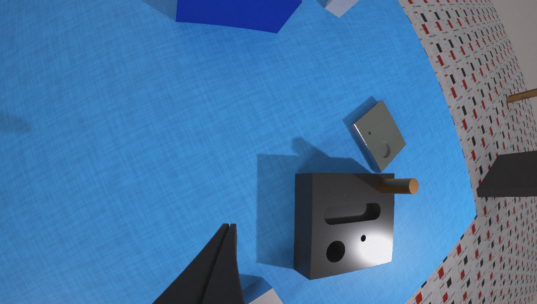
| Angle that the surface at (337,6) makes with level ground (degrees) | 90° |
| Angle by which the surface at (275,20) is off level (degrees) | 90° |
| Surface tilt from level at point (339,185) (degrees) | 0° |
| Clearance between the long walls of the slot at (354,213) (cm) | 2 cm |
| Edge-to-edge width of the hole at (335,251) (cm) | 2 cm |
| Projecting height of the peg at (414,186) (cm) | 4 cm |
